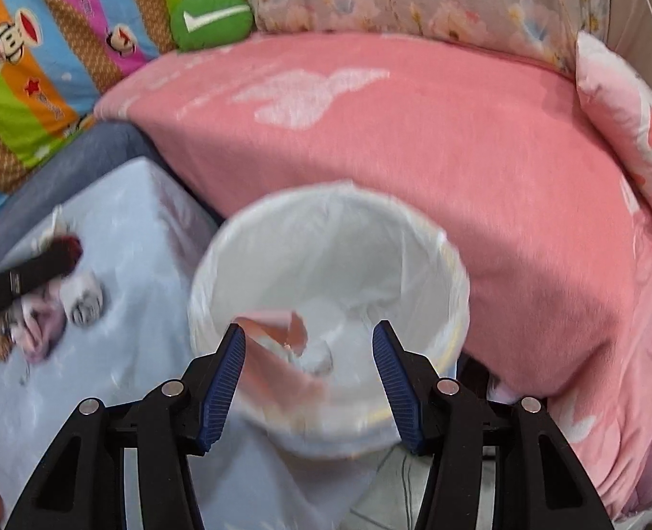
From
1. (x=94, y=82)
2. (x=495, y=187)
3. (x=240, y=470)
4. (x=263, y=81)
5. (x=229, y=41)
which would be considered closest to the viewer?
(x=240, y=470)

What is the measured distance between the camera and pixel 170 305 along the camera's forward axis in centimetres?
26.7

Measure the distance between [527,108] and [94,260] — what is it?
70.8cm

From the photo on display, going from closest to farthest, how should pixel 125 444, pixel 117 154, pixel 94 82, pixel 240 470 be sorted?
pixel 125 444 < pixel 240 470 < pixel 117 154 < pixel 94 82

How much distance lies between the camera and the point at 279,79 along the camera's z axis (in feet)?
1.634

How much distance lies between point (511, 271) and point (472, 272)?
44 millimetres

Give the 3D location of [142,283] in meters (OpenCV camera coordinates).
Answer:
(-0.204, 0.022, 0.287)

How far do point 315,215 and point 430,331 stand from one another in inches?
7.07

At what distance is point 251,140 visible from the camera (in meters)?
0.381

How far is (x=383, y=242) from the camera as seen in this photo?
33.9 cm

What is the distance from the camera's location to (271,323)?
16.9 centimetres

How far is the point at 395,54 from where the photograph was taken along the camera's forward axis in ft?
1.790

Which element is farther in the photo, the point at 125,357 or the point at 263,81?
the point at 263,81

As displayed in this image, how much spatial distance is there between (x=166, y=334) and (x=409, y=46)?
806 millimetres

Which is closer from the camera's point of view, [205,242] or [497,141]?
[497,141]

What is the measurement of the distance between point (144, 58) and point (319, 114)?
1015 millimetres

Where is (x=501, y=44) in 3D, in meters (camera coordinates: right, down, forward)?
(0.480, -0.578, 0.524)

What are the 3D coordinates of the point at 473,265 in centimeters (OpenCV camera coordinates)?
(15.3, 0.1, 28.1)

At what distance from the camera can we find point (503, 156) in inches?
11.80

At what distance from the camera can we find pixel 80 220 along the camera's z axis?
0.383 meters

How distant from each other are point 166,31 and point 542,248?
4.587 feet

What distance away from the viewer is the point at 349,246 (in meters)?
0.370

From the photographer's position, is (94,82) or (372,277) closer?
(372,277)
